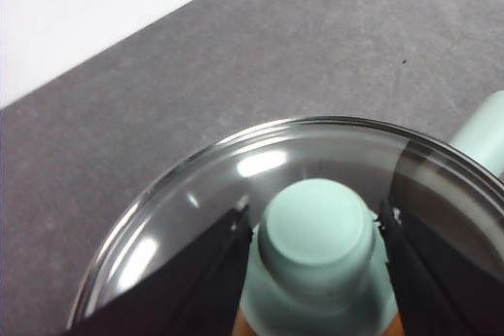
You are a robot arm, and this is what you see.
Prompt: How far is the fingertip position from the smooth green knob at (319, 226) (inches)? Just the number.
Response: 0.3

